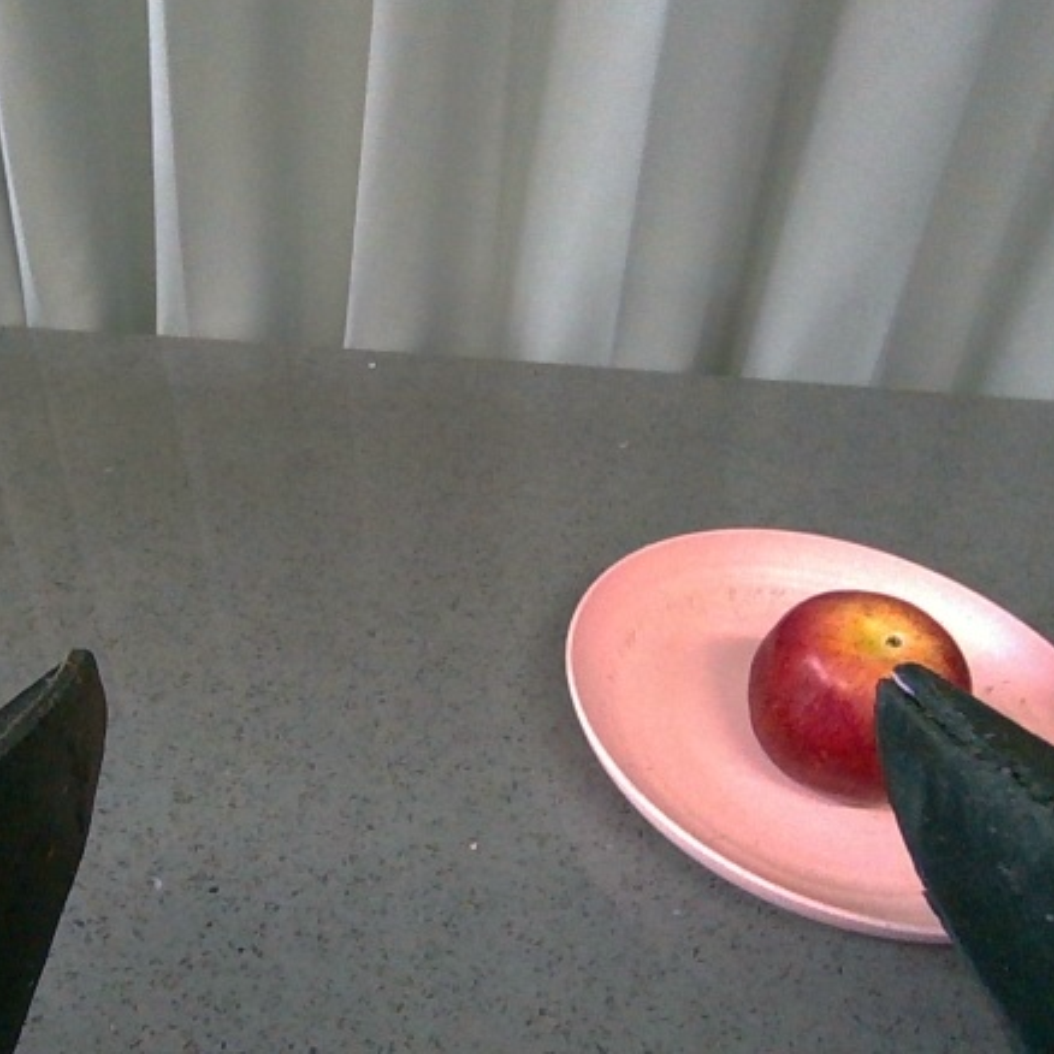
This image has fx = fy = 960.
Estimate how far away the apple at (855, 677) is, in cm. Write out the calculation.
Actual size ~ 8.1 cm
Edges: (783, 772), (910, 605)
Apparent size = sqrt((910 - 783)**2 + (772 - 605)**2) = 210 px
Depth = focal length * actual size / apparent size = 960 * 8.1 / 210 = 37.0 cm
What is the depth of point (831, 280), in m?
0.671
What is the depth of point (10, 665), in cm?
44.7
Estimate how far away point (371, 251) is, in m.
0.696
